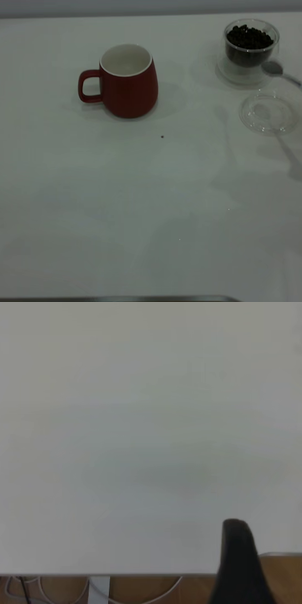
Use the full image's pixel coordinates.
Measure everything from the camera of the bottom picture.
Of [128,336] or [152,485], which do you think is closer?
[152,485]

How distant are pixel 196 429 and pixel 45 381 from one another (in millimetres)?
228

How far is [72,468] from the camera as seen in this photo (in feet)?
1.669

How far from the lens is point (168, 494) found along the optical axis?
487 mm

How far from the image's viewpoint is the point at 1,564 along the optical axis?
0.461m

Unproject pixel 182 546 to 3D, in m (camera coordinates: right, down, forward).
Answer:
(0.037, 0.112, 0.458)

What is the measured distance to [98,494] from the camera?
0.491 meters

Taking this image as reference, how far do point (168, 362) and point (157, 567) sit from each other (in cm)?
29.8

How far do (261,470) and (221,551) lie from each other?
41.2 cm

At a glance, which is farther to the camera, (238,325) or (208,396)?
(238,325)

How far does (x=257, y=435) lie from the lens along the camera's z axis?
0.517 meters

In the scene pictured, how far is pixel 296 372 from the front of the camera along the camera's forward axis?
55.8 cm

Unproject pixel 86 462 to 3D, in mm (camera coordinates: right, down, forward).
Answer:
(-84, 13, 511)

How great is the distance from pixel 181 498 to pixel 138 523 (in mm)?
63

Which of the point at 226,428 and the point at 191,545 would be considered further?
the point at 226,428

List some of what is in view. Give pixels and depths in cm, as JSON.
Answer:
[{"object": "white table", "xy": [157, 427], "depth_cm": 52.9}]

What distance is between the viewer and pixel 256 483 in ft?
1.598

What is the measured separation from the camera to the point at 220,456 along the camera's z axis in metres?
0.506
